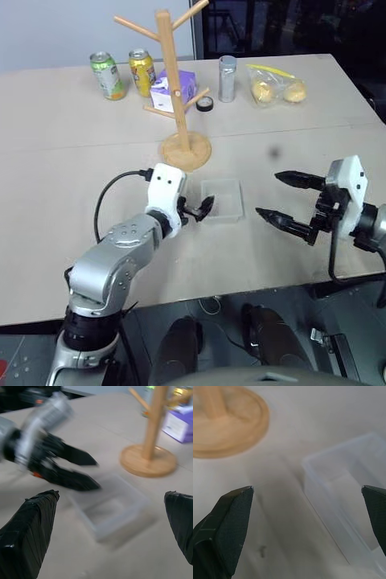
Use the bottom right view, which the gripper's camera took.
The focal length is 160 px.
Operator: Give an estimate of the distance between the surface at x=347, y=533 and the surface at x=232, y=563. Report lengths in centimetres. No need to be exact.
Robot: About 10 cm.
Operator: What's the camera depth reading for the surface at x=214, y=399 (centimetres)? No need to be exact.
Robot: About 19 cm.
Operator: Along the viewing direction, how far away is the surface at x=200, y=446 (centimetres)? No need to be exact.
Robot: About 17 cm.
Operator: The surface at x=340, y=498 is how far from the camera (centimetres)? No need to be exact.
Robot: About 16 cm.
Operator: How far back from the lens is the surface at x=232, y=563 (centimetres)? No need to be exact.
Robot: About 7 cm.
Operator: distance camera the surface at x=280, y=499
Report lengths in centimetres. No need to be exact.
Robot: About 15 cm.
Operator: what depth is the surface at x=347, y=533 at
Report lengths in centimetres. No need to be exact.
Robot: About 14 cm.
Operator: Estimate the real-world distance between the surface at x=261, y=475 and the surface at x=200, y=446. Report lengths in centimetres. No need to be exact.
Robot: About 7 cm.
